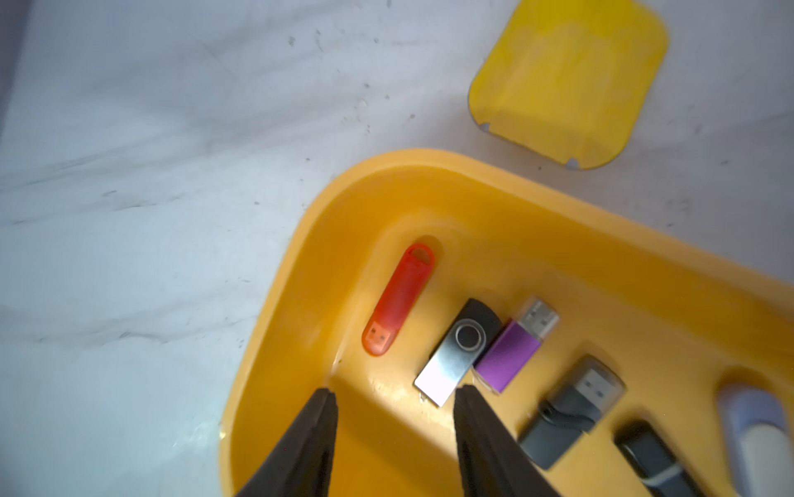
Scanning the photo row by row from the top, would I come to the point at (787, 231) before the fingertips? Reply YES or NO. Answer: YES
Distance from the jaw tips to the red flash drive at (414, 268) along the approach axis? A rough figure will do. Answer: 7 cm
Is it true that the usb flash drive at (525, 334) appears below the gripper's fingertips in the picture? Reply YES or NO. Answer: NO
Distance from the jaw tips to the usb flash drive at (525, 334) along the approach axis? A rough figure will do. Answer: 4 cm
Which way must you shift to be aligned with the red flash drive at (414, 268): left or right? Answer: Right
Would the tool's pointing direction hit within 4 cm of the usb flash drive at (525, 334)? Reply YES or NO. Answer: NO
